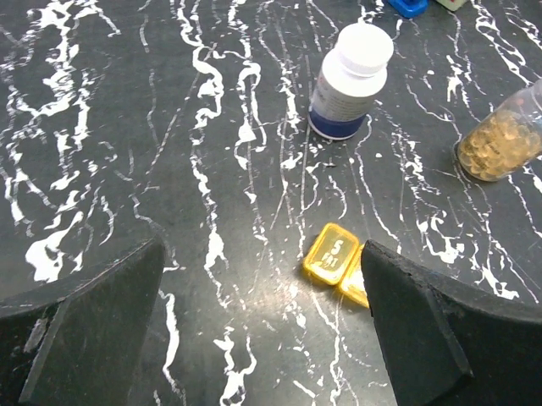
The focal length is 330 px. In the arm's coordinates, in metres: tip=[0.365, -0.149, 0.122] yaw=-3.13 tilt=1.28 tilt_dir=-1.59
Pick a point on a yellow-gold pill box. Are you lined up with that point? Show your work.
Yellow-gold pill box: pixel (334, 249)
Going straight down, the gripper lands at: (249, 288)
Offset right in the image ~ 0.059 m
Offset up in the image ~ 0.023 m
Image right, in the arm's axes = (cos(yaw), sin(yaw)) = (cos(-3.13), sin(-3.13)) = (-1.000, -0.012)
Image up, in the arm's axes = (-sin(yaw), cos(yaw)) = (0.012, -1.000)
Move = offset right * image right + offset up * image up = 0.059 * (-1.000, -0.012) + 0.023 * (0.012, -1.000) = (-0.059, -0.024) m
Target = tip + move = (0.365, -0.149) + (-0.059, -0.024) = (0.306, -0.173) m
Length of the move = sqrt((-0.059)**2 + (-0.024)**2) = 0.064 m
Lined up (within 0.02 m)? 0.064 >= 0.02, so no
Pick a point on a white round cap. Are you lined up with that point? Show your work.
White round cap: pixel (364, 46)
Going straight down, the gripper lands at: (249, 288)
Offset right in the image ~ 0.073 m
Offset up in the image ~ 0.151 m
Image right, in the arm's axes = (cos(yaw), sin(yaw)) = (cos(-3.13), sin(-3.13)) = (-1.000, -0.012)
Image up, in the arm's axes = (-sin(yaw), cos(yaw)) = (0.012, -1.000)
Move = offset right * image right + offset up * image up = 0.073 * (-1.000, -0.012) + 0.151 * (0.012, -1.000) = (-0.071, -0.152) m
Target = tip + move = (0.365, -0.149) + (-0.071, -0.152) = (0.294, -0.301) m
Length of the move = sqrt((-0.071)**2 + (-0.152)**2) = 0.168 m
Lined up (within 0.02 m)? 0.168 >= 0.02, so no
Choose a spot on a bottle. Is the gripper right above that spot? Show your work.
Bottle: pixel (352, 76)
Going straight down, the gripper lands at: (249, 288)
Offset right in the image ~ 0.068 m
Offset up in the image ~ 0.137 m
Image right, in the arm's axes = (cos(yaw), sin(yaw)) = (cos(-3.13), sin(-3.13)) = (-1.000, -0.012)
Image up, in the arm's axes = (-sin(yaw), cos(yaw)) = (0.012, -1.000)
Move = offset right * image right + offset up * image up = 0.068 * (-1.000, -0.012) + 0.137 * (0.012, -1.000) = (-0.066, -0.138) m
Target = tip + move = (0.365, -0.149) + (-0.066, -0.138) = (0.299, -0.287) m
Length of the move = sqrt((-0.066)**2 + (-0.138)**2) = 0.153 m
Lined up (within 0.02 m)? 0.153 >= 0.02, so no
